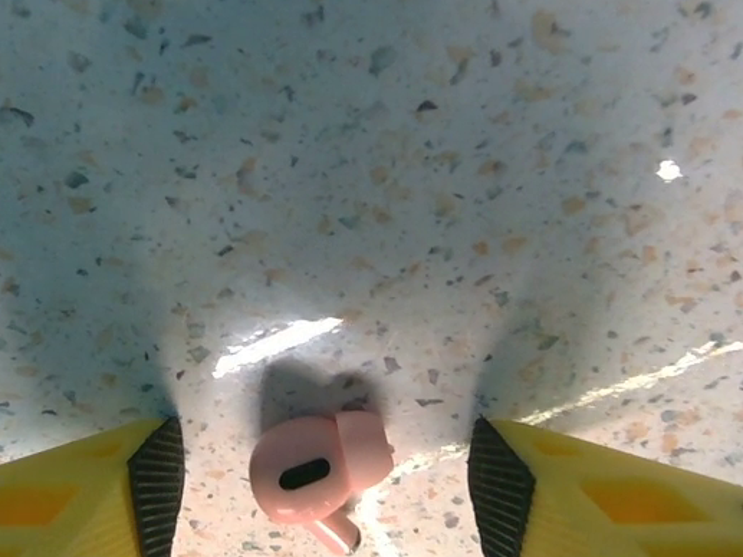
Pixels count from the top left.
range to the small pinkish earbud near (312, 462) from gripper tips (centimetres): 1
